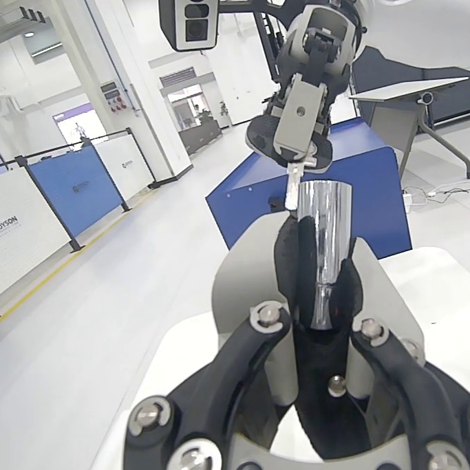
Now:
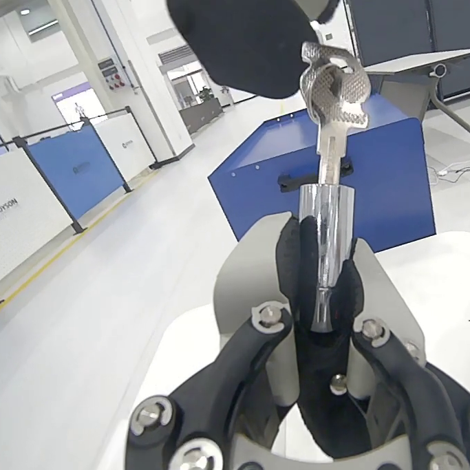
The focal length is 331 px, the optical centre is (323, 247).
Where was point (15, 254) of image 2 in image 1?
[12, 270]
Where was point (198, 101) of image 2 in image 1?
[197, 123]
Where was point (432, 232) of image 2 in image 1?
[408, 247]
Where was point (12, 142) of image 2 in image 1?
[14, 161]
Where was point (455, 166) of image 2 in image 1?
[443, 188]
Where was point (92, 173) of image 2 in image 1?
[91, 192]
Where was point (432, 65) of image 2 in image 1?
[419, 92]
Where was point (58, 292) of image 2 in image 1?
[55, 308]
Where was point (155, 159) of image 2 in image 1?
[154, 179]
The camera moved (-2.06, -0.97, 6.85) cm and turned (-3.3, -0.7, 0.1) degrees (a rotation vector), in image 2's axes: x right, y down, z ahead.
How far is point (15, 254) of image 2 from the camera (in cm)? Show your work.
Match in image 1: (12, 270)
Lens distortion: too large to triangulate
Depth by eye ≈ 298.8 cm
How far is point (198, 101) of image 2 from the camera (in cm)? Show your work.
Match in image 1: (197, 123)
Lens distortion: small
Without the rotation = (197, 123) rotated by (3.3, 0.7, -0.1) degrees = (198, 102)
Parallax in y = 102 − 101 = 1 px, too small to triangulate
Depth by eye ≈ 715.7 cm
